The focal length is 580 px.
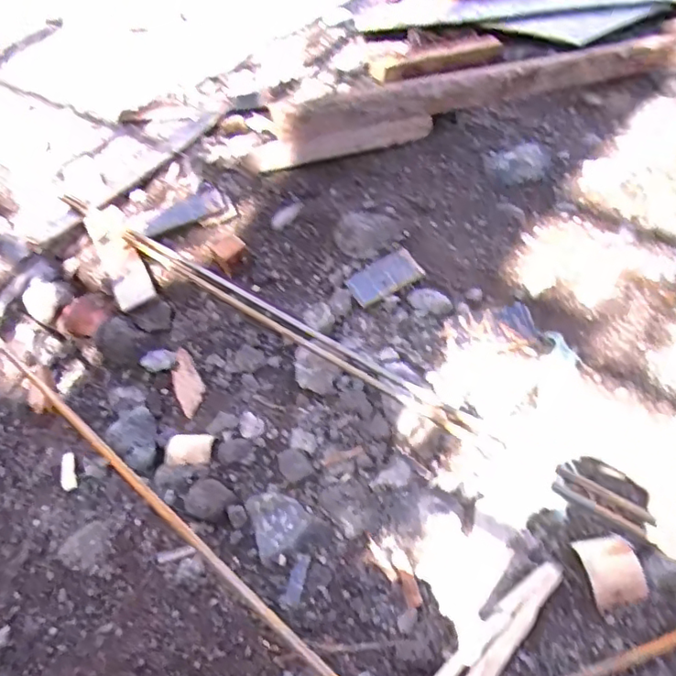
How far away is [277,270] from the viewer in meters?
0.916

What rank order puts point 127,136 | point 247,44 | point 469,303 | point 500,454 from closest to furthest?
1. point 500,454
2. point 469,303
3. point 127,136
4. point 247,44

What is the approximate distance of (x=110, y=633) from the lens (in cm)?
62.3

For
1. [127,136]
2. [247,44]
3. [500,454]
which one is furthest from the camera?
[247,44]

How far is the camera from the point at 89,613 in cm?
64.7

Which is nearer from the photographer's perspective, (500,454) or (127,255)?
(500,454)

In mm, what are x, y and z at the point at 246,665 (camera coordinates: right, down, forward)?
(-92, 330, 580)

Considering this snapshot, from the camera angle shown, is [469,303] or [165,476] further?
[469,303]

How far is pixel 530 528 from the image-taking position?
652 millimetres

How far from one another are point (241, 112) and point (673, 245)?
85.0 cm

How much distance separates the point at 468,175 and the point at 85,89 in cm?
96.0

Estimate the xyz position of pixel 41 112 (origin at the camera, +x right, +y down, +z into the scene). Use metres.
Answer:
(-0.647, -0.493, 1.258)

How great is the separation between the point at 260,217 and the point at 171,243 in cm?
15.9

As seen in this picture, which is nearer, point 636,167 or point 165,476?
point 165,476

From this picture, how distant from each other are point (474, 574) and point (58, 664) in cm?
45.9

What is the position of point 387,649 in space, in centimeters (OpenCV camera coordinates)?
(5.1, 31.7, 58.6)

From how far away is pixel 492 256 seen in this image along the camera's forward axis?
895 mm

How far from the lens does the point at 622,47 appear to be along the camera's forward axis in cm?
114.5

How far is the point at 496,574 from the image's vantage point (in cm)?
61.5

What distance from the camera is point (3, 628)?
2.203 ft

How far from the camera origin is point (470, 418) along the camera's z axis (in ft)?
2.412

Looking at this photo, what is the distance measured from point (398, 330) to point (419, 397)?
120 millimetres

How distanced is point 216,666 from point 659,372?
647 millimetres
